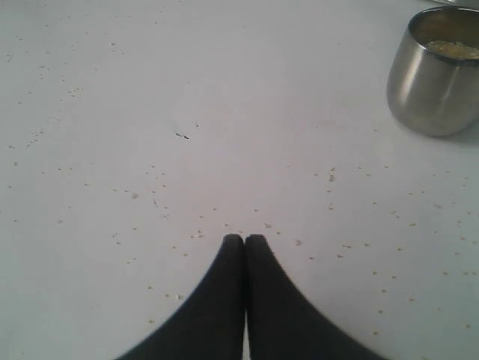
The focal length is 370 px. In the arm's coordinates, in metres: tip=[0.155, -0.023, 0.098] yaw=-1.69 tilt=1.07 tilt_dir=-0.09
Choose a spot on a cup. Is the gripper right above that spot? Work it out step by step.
Cup: at (434, 75)
Spot straight below the gripper: (250, 354)
Error right in the picture ≈ 0.125 m
Error up in the picture ≈ 0.151 m
Picture right, in the arm's axes = (cos(yaw), sin(yaw)) = (cos(-1.69), sin(-1.69)) = (-0.119, -0.993)
Picture up, in the arm's axes = (-sin(yaw), cos(yaw)) = (0.993, -0.119)
Move = error right × picture right + error up × picture up = 0.125 × (-0.119, -0.993) + 0.151 × (0.993, -0.119) = (0.135, -0.142) m
New position = tip + move = (0.155, -0.023) + (0.135, -0.142) = (0.290, -0.165) m
Distance to move = √(0.135² + (-0.142)²) = 0.196 m
Lined up (within 0.02 m)? 0.196 ≥ 0.02, so no
